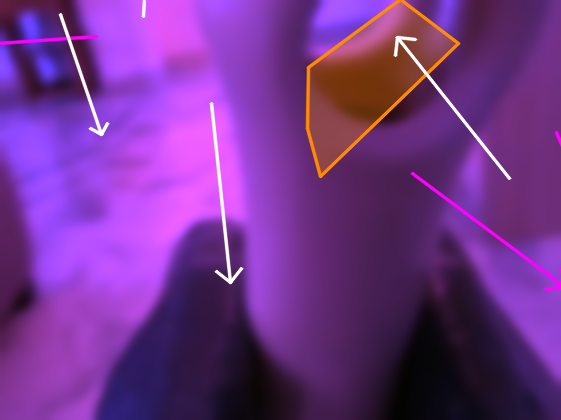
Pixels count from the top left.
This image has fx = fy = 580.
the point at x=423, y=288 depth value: 0.07 m.
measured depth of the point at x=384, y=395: 0.07 m.
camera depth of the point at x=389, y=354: 0.07 m.
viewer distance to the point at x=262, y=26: 0.07 m.
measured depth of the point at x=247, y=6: 0.07 m.
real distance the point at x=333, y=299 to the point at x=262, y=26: 0.03 m.
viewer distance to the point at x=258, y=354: 0.07 m.
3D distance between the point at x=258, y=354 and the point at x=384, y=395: 0.02 m.
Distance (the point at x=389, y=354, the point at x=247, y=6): 0.05 m.
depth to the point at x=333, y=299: 0.06 m.
